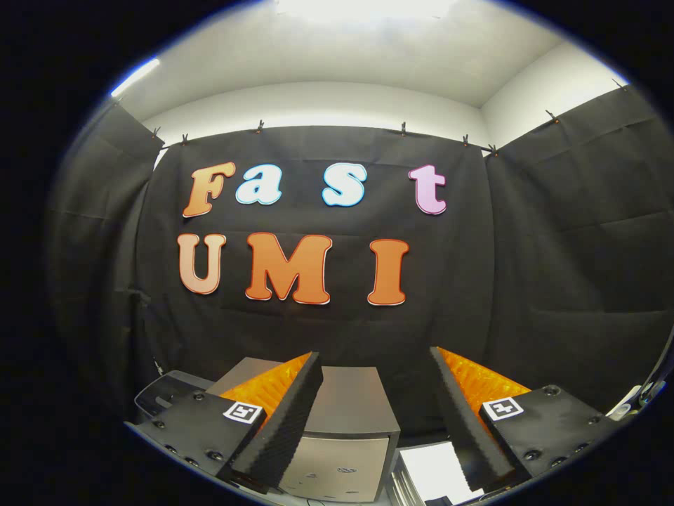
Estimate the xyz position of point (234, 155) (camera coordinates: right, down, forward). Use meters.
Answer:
(-0.616, -0.629, 1.089)

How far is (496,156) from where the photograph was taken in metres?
1.062

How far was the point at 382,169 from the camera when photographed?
1053mm

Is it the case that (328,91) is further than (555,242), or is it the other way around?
(328,91)

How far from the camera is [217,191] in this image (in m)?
1.061

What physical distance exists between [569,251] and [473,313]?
0.613 metres

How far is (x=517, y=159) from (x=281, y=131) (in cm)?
141.7

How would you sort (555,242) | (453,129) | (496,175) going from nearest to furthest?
(555,242) < (496,175) < (453,129)

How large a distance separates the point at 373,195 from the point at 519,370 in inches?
50.79

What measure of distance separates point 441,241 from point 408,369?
736 mm

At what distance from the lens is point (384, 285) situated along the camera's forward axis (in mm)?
973

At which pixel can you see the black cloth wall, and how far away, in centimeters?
(552,266), 68.3 centimeters

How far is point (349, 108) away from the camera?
4.477 feet

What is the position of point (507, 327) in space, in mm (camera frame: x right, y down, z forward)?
(883, 465, 885)

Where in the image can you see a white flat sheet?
(437, 470)

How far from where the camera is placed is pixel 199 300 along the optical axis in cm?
98.4

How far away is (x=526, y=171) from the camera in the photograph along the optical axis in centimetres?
84.7

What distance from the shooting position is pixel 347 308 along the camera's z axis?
0.962m

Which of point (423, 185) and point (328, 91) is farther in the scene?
point (328, 91)
